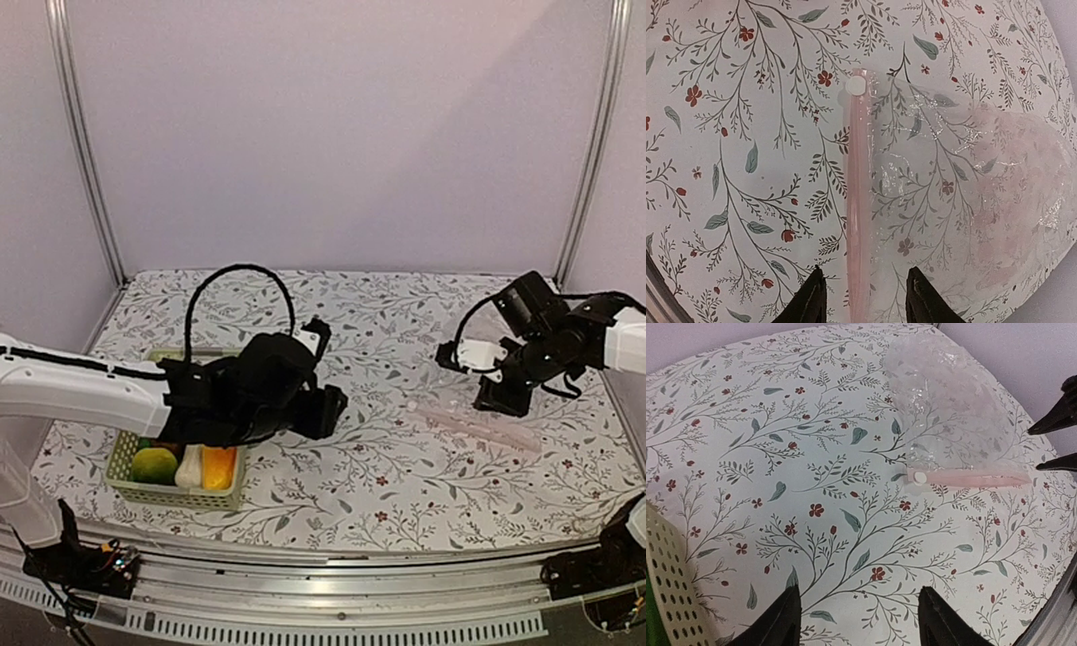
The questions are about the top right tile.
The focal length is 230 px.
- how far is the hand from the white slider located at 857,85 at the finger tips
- around 14.7cm
